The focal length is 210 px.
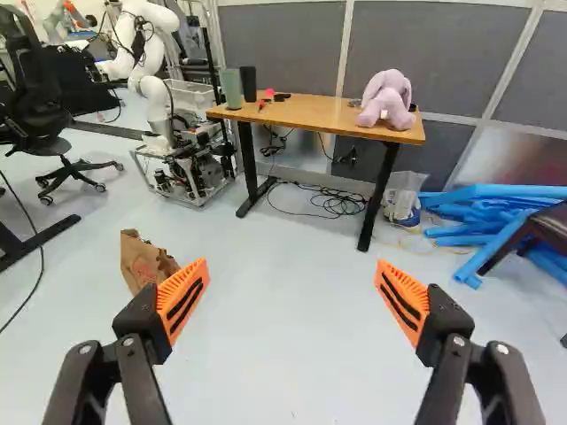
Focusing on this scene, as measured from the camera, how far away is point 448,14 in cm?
96.5

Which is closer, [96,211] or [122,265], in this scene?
[122,265]

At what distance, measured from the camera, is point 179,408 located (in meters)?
0.739

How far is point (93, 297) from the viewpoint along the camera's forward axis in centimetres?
105.7

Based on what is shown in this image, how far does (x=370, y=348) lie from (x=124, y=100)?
5.911 metres

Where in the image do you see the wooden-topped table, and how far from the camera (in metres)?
[310, 114], 1.062 metres

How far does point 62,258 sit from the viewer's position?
1.230 metres

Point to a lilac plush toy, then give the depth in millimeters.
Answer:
(389, 99), 874 millimeters

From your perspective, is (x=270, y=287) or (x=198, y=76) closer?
(x=270, y=287)

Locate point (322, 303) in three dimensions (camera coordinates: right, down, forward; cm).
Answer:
(15.0, 40.7, 105.3)

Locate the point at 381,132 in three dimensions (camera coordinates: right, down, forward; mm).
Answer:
(376, -375, 889)

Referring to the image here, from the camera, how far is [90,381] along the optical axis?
9.1cm

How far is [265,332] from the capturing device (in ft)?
3.096

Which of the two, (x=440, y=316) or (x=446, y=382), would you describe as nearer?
(x=446, y=382)

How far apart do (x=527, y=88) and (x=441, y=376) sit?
1623mm

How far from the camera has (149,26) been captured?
1.059 metres

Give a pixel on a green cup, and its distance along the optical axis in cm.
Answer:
[231,88], 103.5 cm

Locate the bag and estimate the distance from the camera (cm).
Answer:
[140, 258], 97.0 cm

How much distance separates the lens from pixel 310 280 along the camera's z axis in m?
1.151

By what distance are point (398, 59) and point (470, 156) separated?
2.400 feet

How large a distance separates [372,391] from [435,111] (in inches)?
57.41
